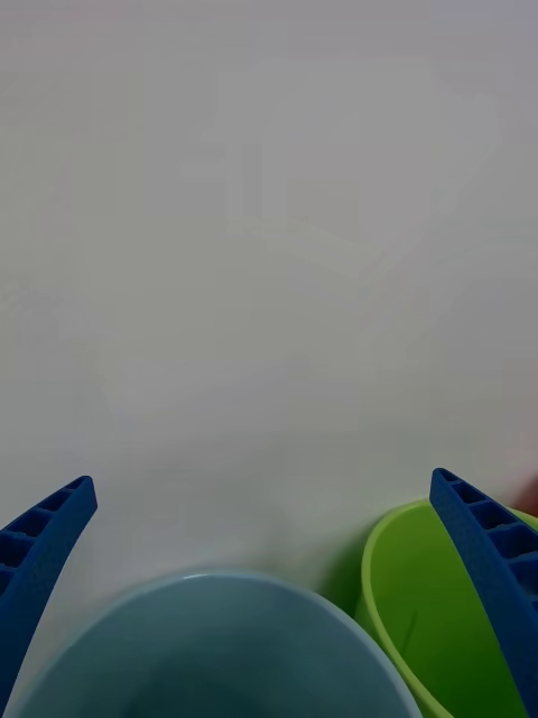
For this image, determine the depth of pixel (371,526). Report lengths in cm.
28.3 cm.
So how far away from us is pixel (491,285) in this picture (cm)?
24.3 cm.
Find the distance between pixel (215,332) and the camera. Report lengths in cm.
18.7 cm.
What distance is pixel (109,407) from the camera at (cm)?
18.1 cm.
